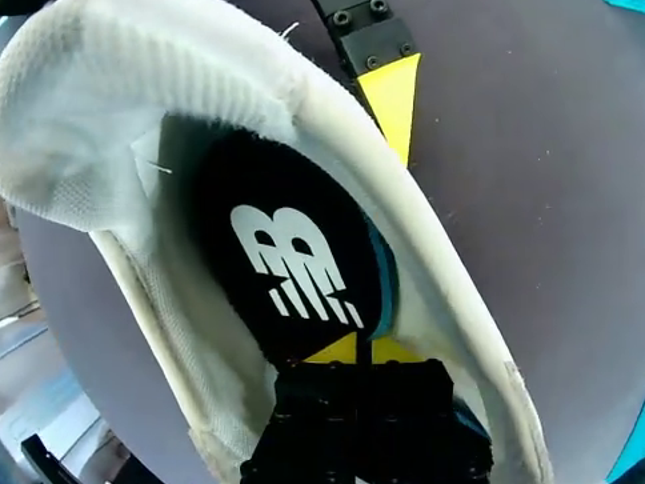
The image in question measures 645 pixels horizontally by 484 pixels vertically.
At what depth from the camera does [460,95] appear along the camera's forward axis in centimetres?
10.9

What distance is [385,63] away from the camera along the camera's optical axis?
0.216ft

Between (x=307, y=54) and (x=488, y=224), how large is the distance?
0.124 m

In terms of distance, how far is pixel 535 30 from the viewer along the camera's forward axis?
91 millimetres

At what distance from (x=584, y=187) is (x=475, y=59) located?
97 mm

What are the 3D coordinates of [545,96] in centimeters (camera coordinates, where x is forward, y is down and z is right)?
(10.0, -7.9, 11.7)

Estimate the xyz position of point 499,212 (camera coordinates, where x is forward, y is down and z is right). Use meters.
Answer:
(0.118, -0.014, 0.086)

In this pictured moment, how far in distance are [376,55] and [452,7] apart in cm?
9.6

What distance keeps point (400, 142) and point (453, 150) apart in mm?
51

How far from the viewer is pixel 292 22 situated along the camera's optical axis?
0.113 metres

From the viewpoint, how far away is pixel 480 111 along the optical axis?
10.9 cm

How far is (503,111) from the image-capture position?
0.107 meters

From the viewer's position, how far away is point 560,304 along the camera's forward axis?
121 millimetres

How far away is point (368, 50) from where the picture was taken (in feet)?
0.209
